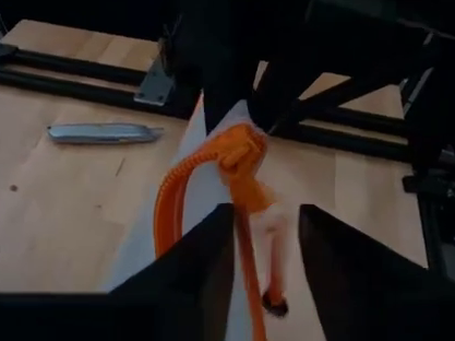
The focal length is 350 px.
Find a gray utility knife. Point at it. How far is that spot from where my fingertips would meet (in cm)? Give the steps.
Where the fingertips would meet: at (265, 221), depth ~ 11.0 cm
Gray utility knife: at (104, 131), depth ~ 50.8 cm
Forward = object depth - fingertip depth = 50.8 - 11.0 = 39.8 cm
Right of the fingertips ~ -19.6 cm
Down from the fingertips ~ -5.9 cm
Total distance = sqrt(forward**2 + right**2 + down**2) = sqrt(39.8**2 + (-19.6)**2 + (-5.9)**2) = 44.8 cm
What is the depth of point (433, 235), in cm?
45.1
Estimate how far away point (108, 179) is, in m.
0.480
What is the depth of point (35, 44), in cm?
62.8
